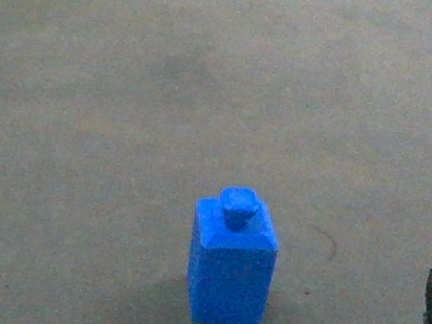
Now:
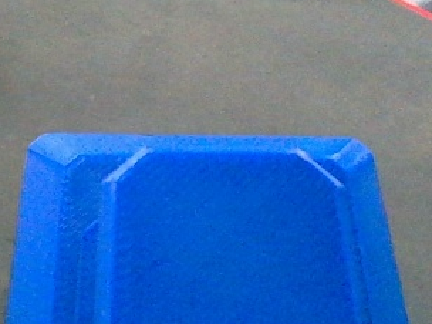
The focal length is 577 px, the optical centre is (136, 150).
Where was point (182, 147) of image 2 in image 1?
moved
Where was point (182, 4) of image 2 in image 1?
[365, 13]
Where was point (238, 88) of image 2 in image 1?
[431, 95]
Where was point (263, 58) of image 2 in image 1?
out of view
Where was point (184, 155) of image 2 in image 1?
moved
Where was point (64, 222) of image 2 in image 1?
moved
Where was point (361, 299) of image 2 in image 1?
out of view
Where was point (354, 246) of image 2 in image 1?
out of view
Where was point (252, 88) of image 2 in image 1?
out of view
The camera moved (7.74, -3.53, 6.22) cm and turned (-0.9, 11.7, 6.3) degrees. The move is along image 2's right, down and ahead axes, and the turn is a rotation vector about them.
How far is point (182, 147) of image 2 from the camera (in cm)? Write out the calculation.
In image 1: it moved, so can't triangulate
Depth by eye ≈ 7.1 cm
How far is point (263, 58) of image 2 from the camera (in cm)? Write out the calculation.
In image 1: out of view, so can't triangulate
Depth by eye ≈ 77.1 cm
